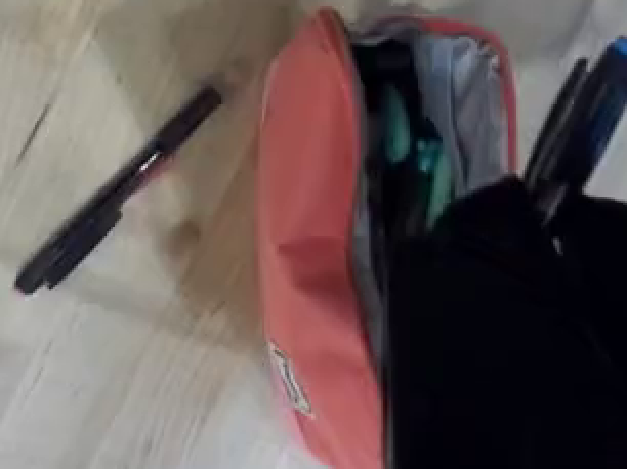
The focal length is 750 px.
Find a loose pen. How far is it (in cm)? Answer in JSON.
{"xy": [117, 189], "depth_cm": 35.0}
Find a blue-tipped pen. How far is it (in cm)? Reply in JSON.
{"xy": [593, 113], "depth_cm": 19.0}
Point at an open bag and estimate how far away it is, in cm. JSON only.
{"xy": [326, 248], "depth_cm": 31.6}
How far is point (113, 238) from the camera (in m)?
0.357
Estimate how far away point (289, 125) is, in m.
0.315
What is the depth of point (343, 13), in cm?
37.4
